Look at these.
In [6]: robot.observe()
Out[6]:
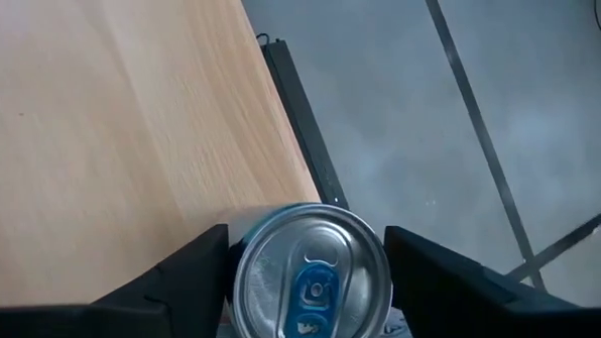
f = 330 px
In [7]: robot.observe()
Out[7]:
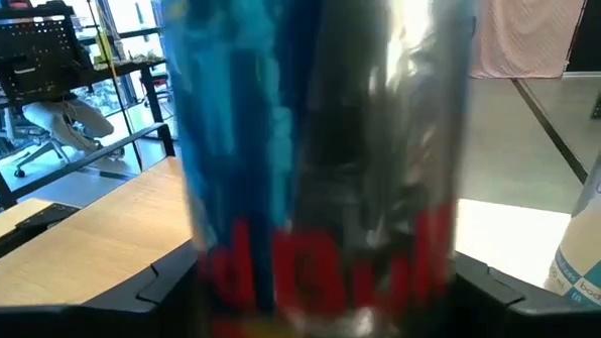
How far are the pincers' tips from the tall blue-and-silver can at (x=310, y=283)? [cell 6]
Close to 1.7 centimetres.

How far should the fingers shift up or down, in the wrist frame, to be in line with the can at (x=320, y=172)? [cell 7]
Offset is 3.7 centimetres up.

